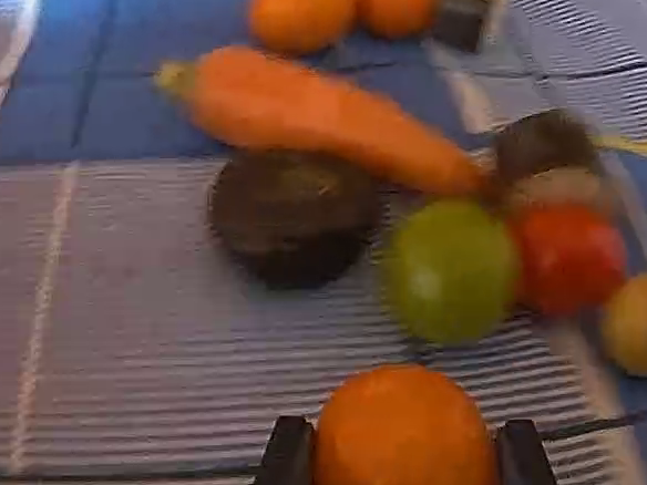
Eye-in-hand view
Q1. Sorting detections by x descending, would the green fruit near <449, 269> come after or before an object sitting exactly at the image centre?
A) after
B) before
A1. B

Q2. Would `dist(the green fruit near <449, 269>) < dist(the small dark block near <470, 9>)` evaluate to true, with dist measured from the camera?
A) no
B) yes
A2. B

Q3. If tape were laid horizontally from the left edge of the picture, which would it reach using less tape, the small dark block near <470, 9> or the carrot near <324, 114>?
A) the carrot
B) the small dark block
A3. A

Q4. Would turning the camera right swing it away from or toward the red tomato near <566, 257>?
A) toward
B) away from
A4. A

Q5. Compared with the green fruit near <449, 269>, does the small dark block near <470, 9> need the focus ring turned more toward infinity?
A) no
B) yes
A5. B

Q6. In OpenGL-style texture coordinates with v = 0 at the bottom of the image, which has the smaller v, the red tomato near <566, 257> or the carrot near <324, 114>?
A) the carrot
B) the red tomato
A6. B

